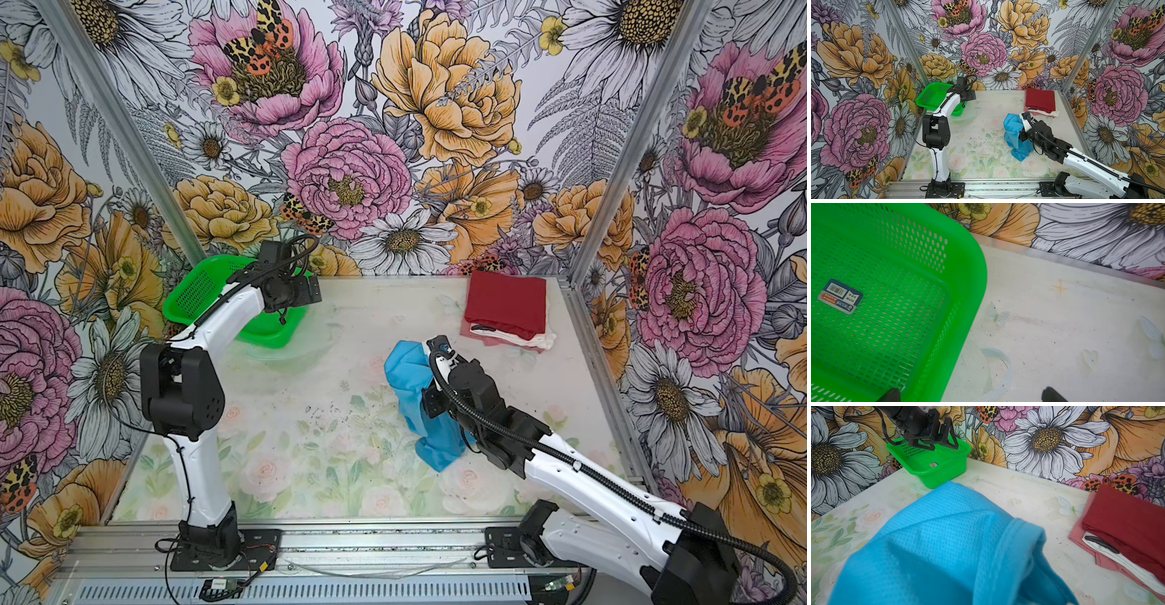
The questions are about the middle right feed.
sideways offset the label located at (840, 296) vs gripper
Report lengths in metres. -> left: 0.202 metres
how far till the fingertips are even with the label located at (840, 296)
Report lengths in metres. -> 0.156 metres
